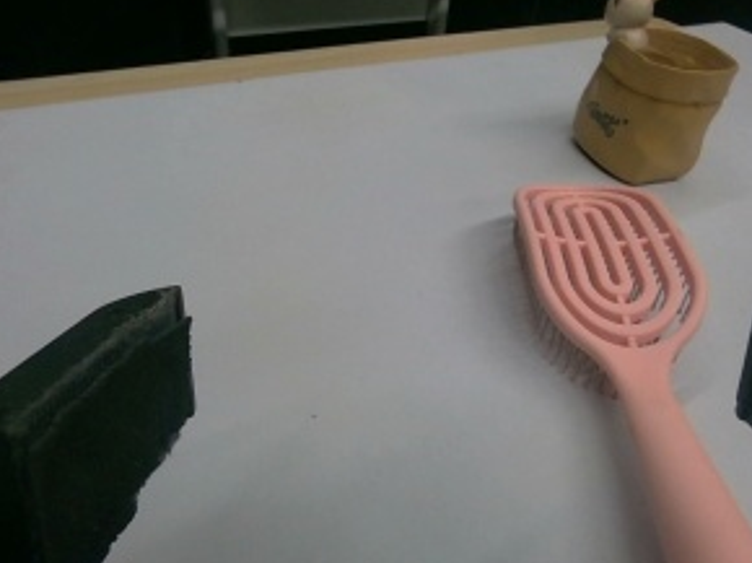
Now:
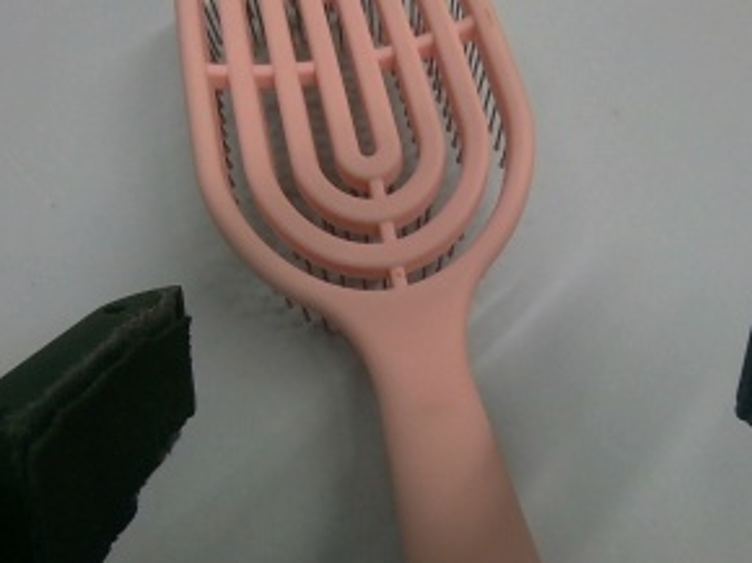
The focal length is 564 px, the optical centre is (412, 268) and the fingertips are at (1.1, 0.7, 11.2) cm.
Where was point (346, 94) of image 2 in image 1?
[603, 257]
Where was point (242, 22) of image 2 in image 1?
[548, 218]
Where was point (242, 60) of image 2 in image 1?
[551, 233]
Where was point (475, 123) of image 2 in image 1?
[673, 279]
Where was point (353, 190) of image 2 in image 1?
[609, 298]
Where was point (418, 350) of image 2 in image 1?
[645, 377]
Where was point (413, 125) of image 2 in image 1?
[639, 276]
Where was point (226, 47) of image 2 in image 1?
[543, 227]
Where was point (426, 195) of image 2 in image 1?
[646, 308]
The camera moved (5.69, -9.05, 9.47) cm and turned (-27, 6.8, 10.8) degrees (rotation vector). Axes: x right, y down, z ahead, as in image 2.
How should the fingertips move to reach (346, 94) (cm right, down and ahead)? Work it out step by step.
Same point in image 1: (603, 257)
Lens distortion: small
Corrected for the turn = (603, 257) rotated by (27, -6.8, -10.8) degrees = (519, -62)
Parallax in x = 519 - 346 = 173 px
Pixels from centre = 519 - 412 = 107 px
Depth = (focal length * move right - pixels from centre * move ahead) / parallax = (564 * 5.69 - 107 * 9.47) / 173 = (3209.16 - 1013.29) / 173 = 2195.87 / 173 = 12.7 cm
Right of the camera = (x - centre x) * depth / focal length = (346 - 412) * 12.7 / 564 = -1.5 cm
Down from the camera = (y - centre y) * depth / focal length = (94 - 268) * 12.7 / 564 = -3.9 cm
From the fingertips = (right, down, depth) - fingertips = (-1.5, -3.9, 12.7) - (1.1, 0.7, 11.2) = (-2.6, -4.6, 1.5) cm
If I closed now, would that point be between the fingertips? no
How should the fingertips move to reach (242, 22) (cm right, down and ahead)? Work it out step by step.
Same point in image 1: (548, 218)
Lens distortion: small
Corrected for the turn = (548, 218) rotated by (27, -6.8, -10.8) degrees = (455, -103)
Parallax in x = 455 - 242 = 213 px
Pixels from centre = 455 - 412 = 43 px
Depth = (focal length * move right - pixels from centre * move ahead) / parallax = (564 * 5.69 - 43 * 9.47) / 213 = (3209.16 - 407.21) / 213 = 2801.95 / 213 = 13.2 cm
Right of the camera = (x - centre x) * depth / focal length = (242 - 412) * 13.2 / 564 = -4.0 cm
Down from the camera = (y - centre y) * depth / focal length = (22 - 268) * 13.2 / 564 = -5.8 cm
From the fingertips = (right, down, depth) - fingertips = (-4.0, -5.8, 13.2) - (1.1, 0.7, 11.2) = (-5.1, -6.5, 2.0) cm
If I closed now, would that point be between the fingertips? no
